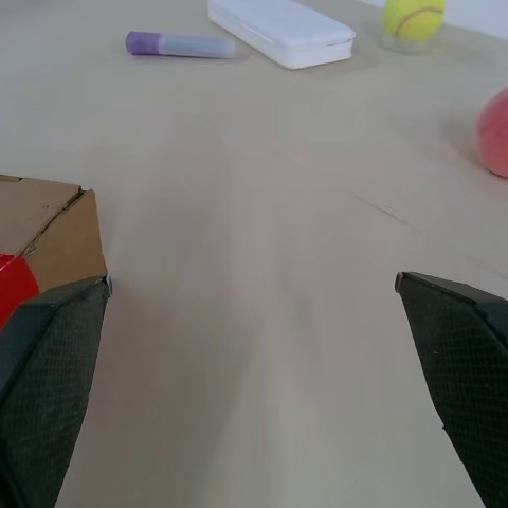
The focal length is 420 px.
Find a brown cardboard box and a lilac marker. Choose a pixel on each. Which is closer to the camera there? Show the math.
Brown cardboard box: at (42, 221), depth ≈ 15.7 cm
Lilac marker: at (141, 42), depth ≈ 41.7 cm
Comparison: 15.7 < 41.7
Answer: brown cardboard box
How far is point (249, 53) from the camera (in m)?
0.436
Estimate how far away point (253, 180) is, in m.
0.273
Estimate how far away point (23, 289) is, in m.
0.143
